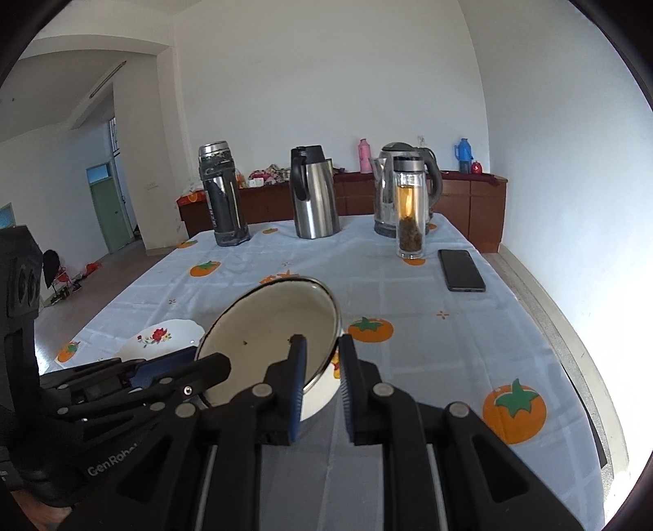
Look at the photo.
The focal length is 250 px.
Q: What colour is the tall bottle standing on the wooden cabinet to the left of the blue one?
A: The bottle is pink.
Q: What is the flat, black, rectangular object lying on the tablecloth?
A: It is a phone.
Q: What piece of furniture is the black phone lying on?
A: The table
Q: Compute the depth of the black phone at [460, 270] in camera coordinates. Report lengths in cm.
A: 43
Q: Need depth of pixel [263, 266] from the camera. Report lengths in cm.
A: 56
